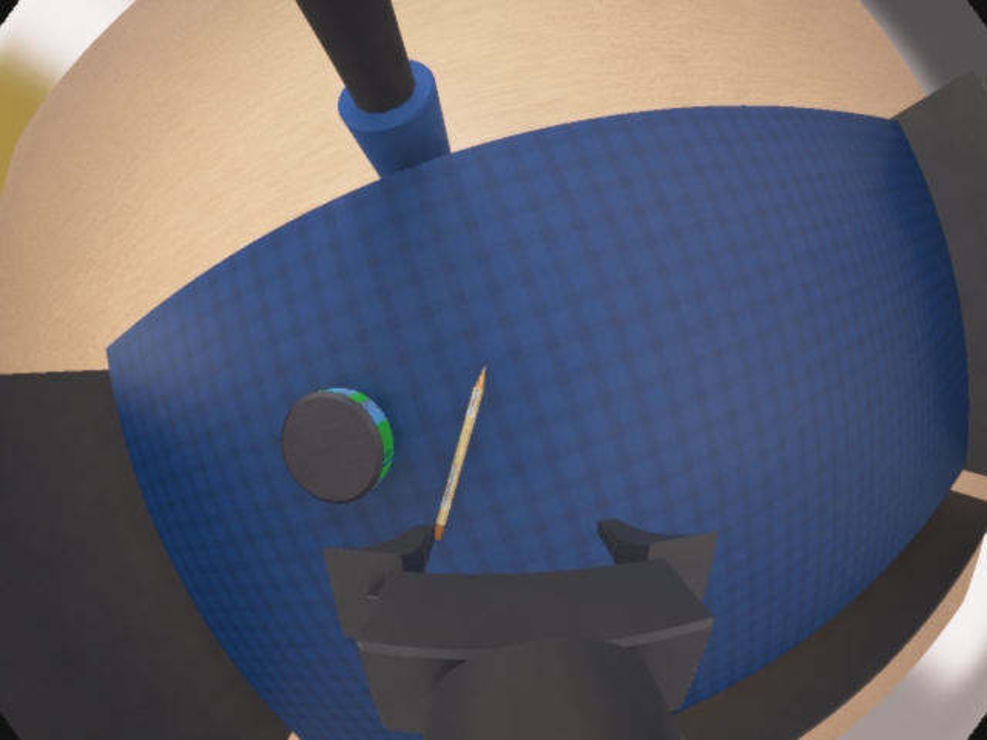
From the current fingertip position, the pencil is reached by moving 34 mm left, 2 mm up and 119 mm forward.
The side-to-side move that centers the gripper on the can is 120 mm left.
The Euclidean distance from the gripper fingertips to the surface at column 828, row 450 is 366 mm.
